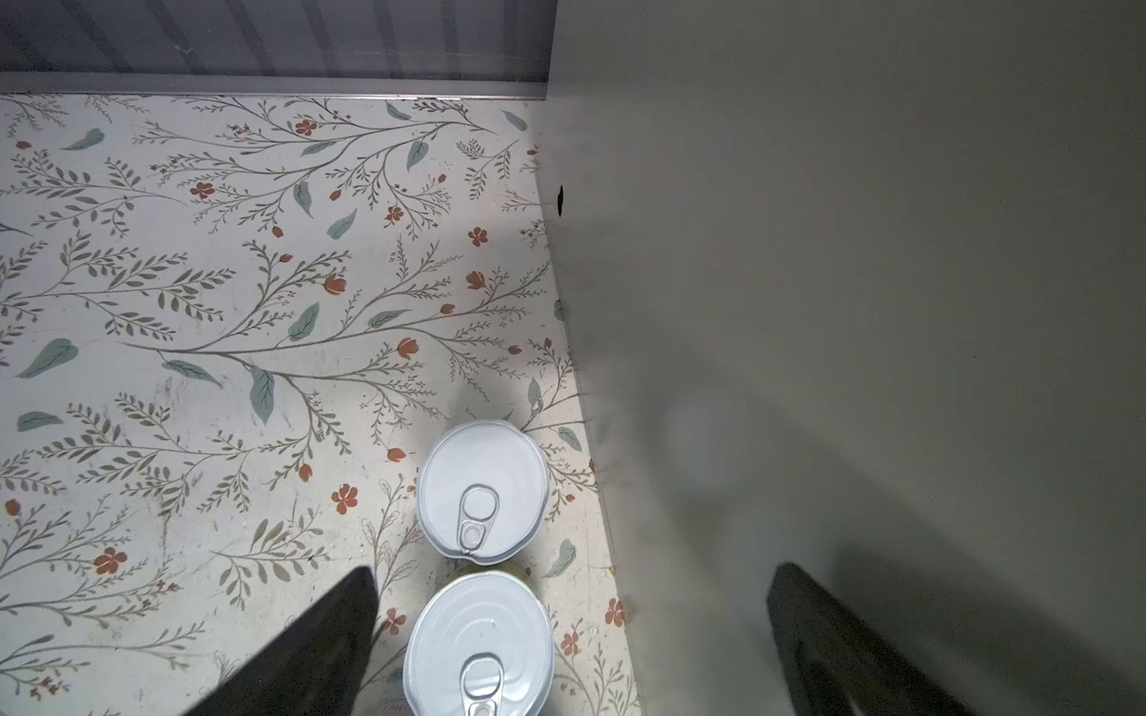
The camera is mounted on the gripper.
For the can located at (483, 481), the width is 73 mm.
